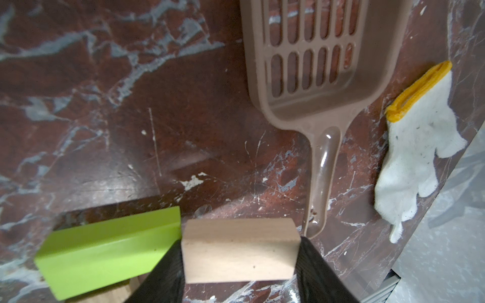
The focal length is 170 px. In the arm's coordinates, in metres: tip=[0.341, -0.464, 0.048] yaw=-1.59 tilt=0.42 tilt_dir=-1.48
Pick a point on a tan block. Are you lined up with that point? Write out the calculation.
Tan block: pixel (240, 249)
Where the gripper would land: (241, 246)
Error right in the image ≈ -0.004 m
Error up in the image ≈ 0.009 m
Image right, in the arm's axes = (cos(yaw), sin(yaw)) = (cos(-1.59), sin(-1.59)) = (-0.019, -1.000)
Image up, in the arm's axes = (-sin(yaw), cos(yaw)) = (1.000, -0.019)
Move = error right · image right + error up · image up = -0.004 · (-0.019, -1.000) + 0.009 · (1.000, -0.019) = (0.009, 0.004) m
New position = tip + move = (0.341, -0.464) + (0.009, 0.004) = (0.350, -0.460) m
Distance to move = √(0.009² + 0.004²) = 0.010 m
Lined up (within 0.02 m)? 0.010 < 0.02, so yes
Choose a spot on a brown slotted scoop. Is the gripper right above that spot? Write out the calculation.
Brown slotted scoop: pixel (314, 66)
Where the gripper would land: (241, 246)
Error right in the image ≈ 0.060 m
Error up in the image ≈ 0.086 m
Image right, in the arm's axes = (cos(yaw), sin(yaw)) = (cos(-1.59), sin(-1.59)) = (-0.019, -1.000)
Image up, in the arm's axes = (-sin(yaw), cos(yaw)) = (1.000, -0.019)
Move = error right · image right + error up · image up = 0.060 · (-0.019, -1.000) + 0.086 · (1.000, -0.019) = (0.085, -0.062) m
New position = tip + move = (0.341, -0.464) + (0.085, -0.062) = (0.426, -0.526) m
Distance to move = √(0.085² + (-0.062)²) = 0.105 m
Lined up (within 0.02 m)? 0.105 ≥ 0.02, so no
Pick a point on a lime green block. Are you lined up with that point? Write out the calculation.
Lime green block: pixel (105, 249)
Where the gripper would land: (241, 246)
Error right in the image ≈ -0.064 m
Error up in the image ≈ 0.010 m
Image right, in the arm's axes = (cos(yaw), sin(yaw)) = (cos(-1.59), sin(-1.59)) = (-0.019, -1.000)
Image up, in the arm's axes = (-sin(yaw), cos(yaw)) = (1.000, -0.019)
Move = error right · image right + error up · image up = -0.064 · (-0.019, -1.000) + 0.010 · (1.000, -0.019) = (0.011, 0.064) m
New position = tip + move = (0.341, -0.464) + (0.011, 0.064) = (0.352, -0.400) m
Distance to move = √(0.011² + 0.064²) = 0.065 m
Lined up (within 0.02 m)? 0.065 ≥ 0.02, so no
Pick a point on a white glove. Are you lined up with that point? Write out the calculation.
White glove: pixel (420, 146)
Where the gripper would land: (241, 246)
Error right in the image ≈ 0.205 m
Error up in the image ≈ 0.017 m
Image right, in the arm's axes = (cos(yaw), sin(yaw)) = (cos(-1.59), sin(-1.59)) = (-0.019, -1.000)
Image up, in the arm's axes = (-sin(yaw), cos(yaw)) = (1.000, -0.019)
Move = error right · image right + error up · image up = 0.205 · (-0.019, -1.000) + 0.017 · (1.000, -0.019) = (0.013, -0.205) m
New position = tip + move = (0.341, -0.464) + (0.013, -0.205) = (0.354, -0.669) m
Distance to move = √(0.013² + (-0.205)²) = 0.205 m
Lined up (within 0.02 m)? 0.205 ≥ 0.02, so no
